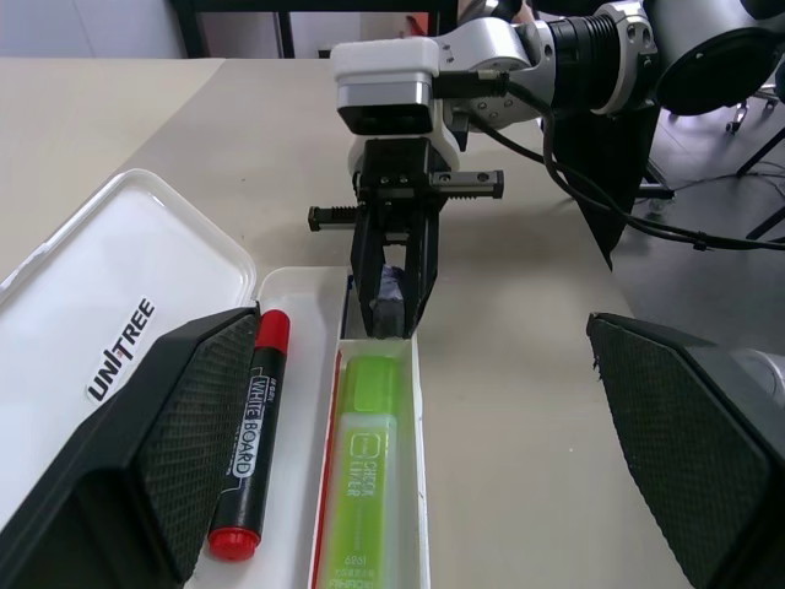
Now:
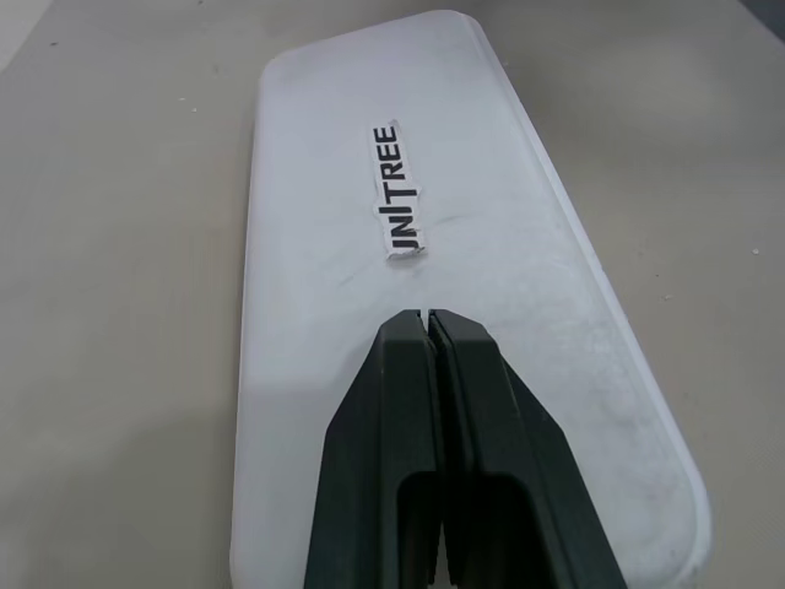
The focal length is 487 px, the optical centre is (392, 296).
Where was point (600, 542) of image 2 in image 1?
on the gripper
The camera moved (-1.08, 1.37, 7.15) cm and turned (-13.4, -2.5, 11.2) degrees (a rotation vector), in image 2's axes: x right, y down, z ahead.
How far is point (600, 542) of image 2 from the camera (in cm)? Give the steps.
In image 1: it moves with the camera, so can't triangulate
Estimated depth ≈ 5.5 cm
